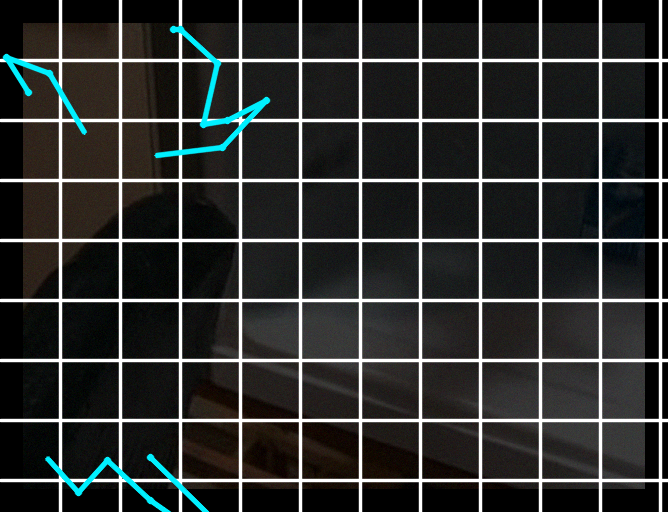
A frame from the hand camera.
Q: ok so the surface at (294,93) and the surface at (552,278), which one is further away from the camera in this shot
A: the surface at (552,278)
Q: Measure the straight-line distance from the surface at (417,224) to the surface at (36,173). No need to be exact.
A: 74 centimeters
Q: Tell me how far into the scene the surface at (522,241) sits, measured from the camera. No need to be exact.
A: 44 centimeters
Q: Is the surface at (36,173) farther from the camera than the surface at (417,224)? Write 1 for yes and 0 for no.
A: 1
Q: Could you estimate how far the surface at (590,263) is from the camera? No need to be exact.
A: 42 centimeters
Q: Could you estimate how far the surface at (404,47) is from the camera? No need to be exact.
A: 44 centimeters
